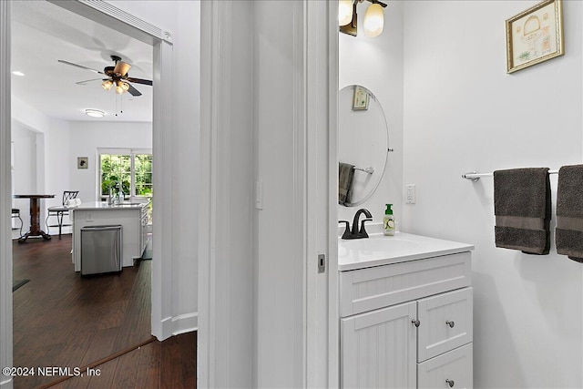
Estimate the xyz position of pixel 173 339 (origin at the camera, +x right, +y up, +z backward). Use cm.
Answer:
(-84, -103, -232)

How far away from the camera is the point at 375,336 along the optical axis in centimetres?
129

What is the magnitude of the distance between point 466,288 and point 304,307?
3.43 feet

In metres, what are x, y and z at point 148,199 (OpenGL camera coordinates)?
(-3.43, -0.13, -7.88)

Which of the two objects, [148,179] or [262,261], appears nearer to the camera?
[262,261]

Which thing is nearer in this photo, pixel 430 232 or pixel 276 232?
pixel 276 232

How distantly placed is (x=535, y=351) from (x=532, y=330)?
0.09m

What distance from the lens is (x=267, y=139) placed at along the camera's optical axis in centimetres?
118

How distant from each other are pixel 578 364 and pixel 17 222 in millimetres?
8959

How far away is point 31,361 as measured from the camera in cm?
200

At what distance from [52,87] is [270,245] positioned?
18.6 feet

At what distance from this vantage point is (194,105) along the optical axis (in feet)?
8.00

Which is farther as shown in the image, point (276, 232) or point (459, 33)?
point (459, 33)

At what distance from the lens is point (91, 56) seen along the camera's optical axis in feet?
13.2

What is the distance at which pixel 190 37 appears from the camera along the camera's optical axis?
2432mm

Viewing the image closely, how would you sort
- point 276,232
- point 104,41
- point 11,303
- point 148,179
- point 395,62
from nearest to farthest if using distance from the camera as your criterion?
point 276,232, point 11,303, point 395,62, point 104,41, point 148,179

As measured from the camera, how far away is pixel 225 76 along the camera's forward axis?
1.21m

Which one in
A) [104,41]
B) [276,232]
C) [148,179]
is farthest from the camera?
[148,179]

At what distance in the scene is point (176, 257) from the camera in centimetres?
236

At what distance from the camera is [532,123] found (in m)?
1.52

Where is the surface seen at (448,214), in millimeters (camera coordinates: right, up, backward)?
(917, -117, -1910)

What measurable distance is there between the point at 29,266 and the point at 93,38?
9.91ft

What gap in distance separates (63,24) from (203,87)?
9.18 feet
